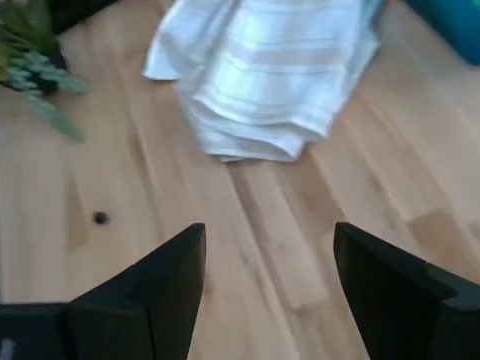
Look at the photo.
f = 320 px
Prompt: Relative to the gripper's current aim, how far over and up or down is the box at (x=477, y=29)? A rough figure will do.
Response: Roughly 0.19 metres right and 0.08 metres up.

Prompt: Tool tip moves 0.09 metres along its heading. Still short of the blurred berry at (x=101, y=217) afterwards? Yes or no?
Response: Yes.

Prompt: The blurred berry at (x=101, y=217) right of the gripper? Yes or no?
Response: No.

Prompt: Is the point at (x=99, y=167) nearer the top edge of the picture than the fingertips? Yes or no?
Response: Yes.

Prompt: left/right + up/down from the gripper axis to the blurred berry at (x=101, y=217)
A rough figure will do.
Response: It's 0.17 metres left and 0.11 metres down in the gripper's frame.

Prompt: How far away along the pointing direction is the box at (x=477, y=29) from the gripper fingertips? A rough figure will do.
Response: 0.21 metres ahead.

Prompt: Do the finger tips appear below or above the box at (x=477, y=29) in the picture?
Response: The finger tips appear below the box at (x=477, y=29) in the picture.

